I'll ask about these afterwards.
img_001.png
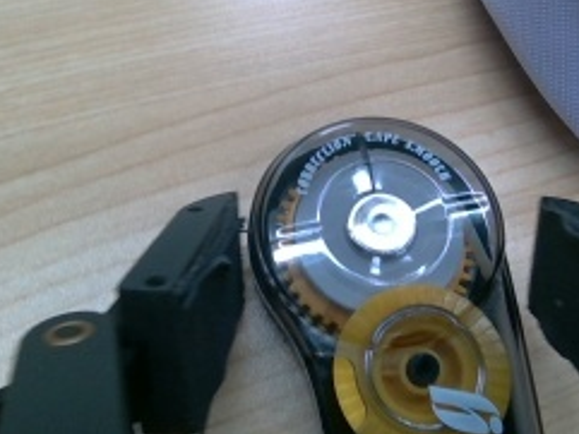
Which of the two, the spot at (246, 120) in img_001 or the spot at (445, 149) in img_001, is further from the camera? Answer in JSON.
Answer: {"result": "spot at (246, 120) in img_001"}
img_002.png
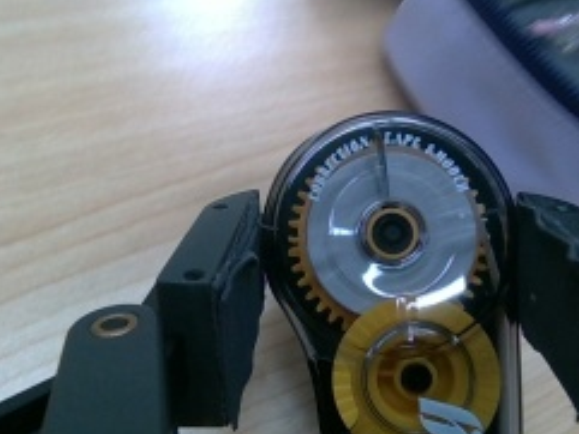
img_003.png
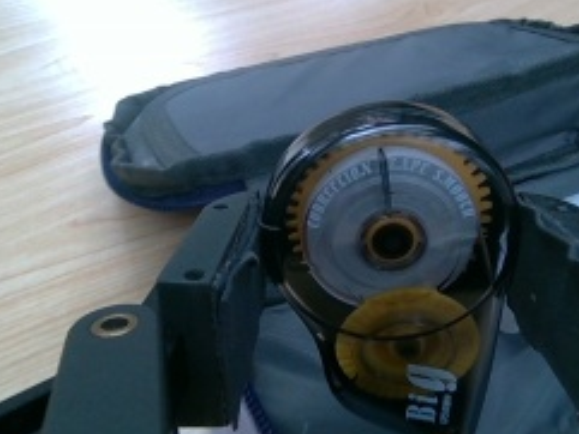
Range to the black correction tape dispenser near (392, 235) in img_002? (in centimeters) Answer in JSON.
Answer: {"result_cm": 9.1}
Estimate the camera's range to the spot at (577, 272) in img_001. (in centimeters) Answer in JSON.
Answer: {"result_cm": 7.5}
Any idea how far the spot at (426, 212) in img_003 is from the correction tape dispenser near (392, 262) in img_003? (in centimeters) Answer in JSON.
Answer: {"result_cm": 1.1}
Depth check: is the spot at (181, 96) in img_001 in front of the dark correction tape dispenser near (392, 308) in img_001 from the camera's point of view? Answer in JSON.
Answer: {"result": false}
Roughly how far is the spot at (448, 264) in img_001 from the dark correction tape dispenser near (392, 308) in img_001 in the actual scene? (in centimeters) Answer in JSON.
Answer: {"result_cm": 1.3}
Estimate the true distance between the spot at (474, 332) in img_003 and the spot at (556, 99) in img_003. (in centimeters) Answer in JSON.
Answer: {"result_cm": 14.3}
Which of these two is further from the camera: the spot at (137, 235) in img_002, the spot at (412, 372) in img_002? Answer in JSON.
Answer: {"result": "spot at (137, 235) in img_002"}
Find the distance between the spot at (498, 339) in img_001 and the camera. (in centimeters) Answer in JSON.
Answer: {"result_cm": 7.8}
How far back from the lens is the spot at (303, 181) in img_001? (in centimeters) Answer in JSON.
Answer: {"result_cm": 9.1}
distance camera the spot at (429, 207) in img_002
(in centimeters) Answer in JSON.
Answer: {"result_cm": 9.1}
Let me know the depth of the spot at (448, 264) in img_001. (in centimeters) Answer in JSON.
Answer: {"result_cm": 8.5}
